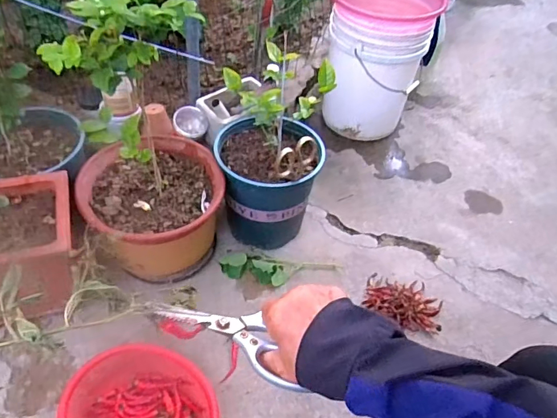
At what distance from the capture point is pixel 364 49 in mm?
1315

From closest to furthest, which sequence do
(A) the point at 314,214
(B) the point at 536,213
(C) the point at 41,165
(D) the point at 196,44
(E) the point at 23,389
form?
(E) the point at 23,389, (C) the point at 41,165, (D) the point at 196,44, (A) the point at 314,214, (B) the point at 536,213

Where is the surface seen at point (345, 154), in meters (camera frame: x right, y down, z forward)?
(0.224, -0.180, 1.509)

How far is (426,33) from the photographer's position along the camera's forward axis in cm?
136.9

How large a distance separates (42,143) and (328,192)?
2.567 ft

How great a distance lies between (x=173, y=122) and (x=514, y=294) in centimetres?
98.4

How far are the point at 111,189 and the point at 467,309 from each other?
901mm

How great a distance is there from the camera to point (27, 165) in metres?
1.04

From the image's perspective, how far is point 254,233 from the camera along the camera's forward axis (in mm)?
1198

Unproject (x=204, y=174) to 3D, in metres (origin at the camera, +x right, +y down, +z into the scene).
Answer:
(-0.174, -0.081, 1.063)

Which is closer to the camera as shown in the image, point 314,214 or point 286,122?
point 286,122

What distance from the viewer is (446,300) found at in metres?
1.14

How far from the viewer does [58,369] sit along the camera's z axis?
96.9 centimetres

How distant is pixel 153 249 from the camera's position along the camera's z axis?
1039mm

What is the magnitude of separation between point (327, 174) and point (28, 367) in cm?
94.0

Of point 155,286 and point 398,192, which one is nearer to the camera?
point 155,286

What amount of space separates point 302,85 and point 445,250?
68.7 centimetres

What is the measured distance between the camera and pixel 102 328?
1.02 meters

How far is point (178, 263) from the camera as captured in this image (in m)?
1.07

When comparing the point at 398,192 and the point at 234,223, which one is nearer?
the point at 234,223

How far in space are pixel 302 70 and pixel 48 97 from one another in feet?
2.63

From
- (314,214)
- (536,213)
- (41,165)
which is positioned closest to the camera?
(41,165)

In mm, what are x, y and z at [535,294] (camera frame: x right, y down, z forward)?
(674, 225, 1192)
